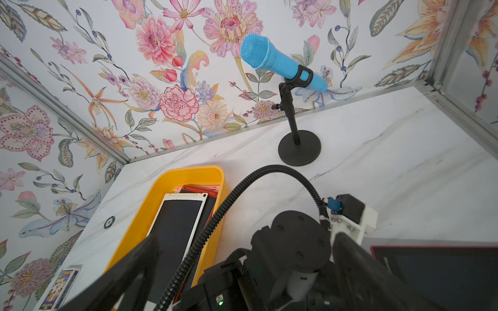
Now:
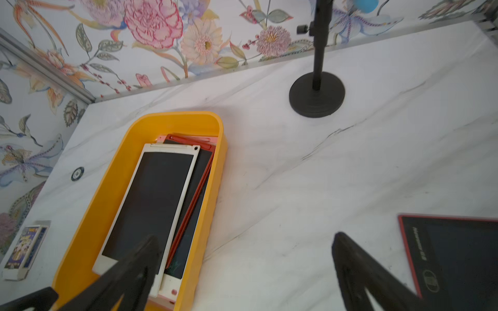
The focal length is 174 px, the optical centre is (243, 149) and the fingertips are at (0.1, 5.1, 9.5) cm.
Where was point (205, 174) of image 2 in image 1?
[210, 216]
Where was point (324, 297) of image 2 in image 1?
out of view
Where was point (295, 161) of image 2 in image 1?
[284, 202]
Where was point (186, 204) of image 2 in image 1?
[194, 242]
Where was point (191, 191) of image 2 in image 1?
[198, 231]
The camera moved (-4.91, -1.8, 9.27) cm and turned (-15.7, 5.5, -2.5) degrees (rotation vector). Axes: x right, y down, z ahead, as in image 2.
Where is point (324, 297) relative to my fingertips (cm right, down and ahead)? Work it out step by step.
Match in image 1: out of view, so can't triangulate
Estimated depth ≈ 24.1 cm
Right of the camera ≈ 11.3 cm
Down from the camera ≈ 19.2 cm
From the fingertips = (right, down, depth) - fingertips = (11.3, 19.2, 24.1) - (0.1, 5.1, 9.5) = (11.2, 14.1, 14.6) cm
If I closed now, would that point be between the fingertips? no
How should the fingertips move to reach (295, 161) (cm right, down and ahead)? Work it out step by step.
Match in image 1: (284, 202)
Lens distortion: small
Without the rotation = (284, 202) rotated by (15.7, -5.5, 2.5) degrees = (264, 154)
Parallax in x = 264 - 295 = -31 px
Pixels from centre = 264 - 243 = 21 px
Depth = (focal length · move right - pixels from centre · move ahead) / parallax = (174 · (-4.91) - 21 · 9.27) / (-31) = (-854.34 - 194.67) / (-31) = -1049.01 / (-31) = 33.8 cm
Right of the camera ≈ 10.2 cm
Down from the camera ≈ 2.1 cm
From the fingertips = (right, down, depth) - fingertips = (10.2, 2.1, 33.8) - (0.1, 5.1, 9.5) = (10.1, -3.0, 24.3) cm
If I closed now, would that point be between the fingertips? no
